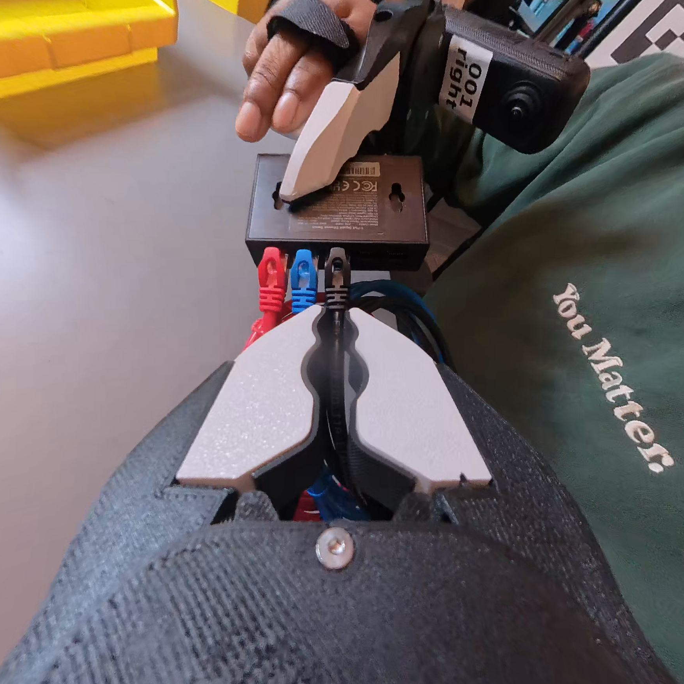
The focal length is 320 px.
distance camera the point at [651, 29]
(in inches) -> 18.1 inches.
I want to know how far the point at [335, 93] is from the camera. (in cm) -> 13.5 centimetres.
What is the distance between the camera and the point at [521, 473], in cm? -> 6.7 centimetres.
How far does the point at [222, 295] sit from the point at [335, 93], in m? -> 0.166 metres.
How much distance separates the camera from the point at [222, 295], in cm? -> 25.2 centimetres.
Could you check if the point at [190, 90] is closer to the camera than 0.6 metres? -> Yes.
